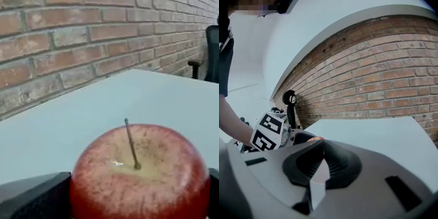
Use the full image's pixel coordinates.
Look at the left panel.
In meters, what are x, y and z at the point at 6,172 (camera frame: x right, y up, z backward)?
(-0.159, -0.095, -0.226)

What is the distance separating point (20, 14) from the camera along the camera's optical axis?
0.321 meters

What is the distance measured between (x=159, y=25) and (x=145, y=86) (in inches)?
16.51

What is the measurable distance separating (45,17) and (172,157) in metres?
0.428

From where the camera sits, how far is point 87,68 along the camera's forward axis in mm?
485

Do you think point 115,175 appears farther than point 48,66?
No

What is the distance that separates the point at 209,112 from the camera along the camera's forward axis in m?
0.278

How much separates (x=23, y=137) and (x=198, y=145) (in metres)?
0.311

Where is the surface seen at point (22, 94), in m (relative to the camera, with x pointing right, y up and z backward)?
(-0.214, 0.034, -0.382)

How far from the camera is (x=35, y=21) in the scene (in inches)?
13.76

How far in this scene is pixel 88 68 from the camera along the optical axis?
0.488 m

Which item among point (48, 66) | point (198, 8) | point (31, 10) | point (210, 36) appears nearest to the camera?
point (31, 10)

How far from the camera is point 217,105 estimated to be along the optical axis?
0.296m

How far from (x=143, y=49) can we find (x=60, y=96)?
0.398 meters

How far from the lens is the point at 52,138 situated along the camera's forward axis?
0.289 metres

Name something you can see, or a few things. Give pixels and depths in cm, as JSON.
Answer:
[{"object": "apple", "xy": [139, 194], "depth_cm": 6.4}]

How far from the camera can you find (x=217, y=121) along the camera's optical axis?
9.91 inches

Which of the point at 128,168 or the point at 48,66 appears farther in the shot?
the point at 48,66
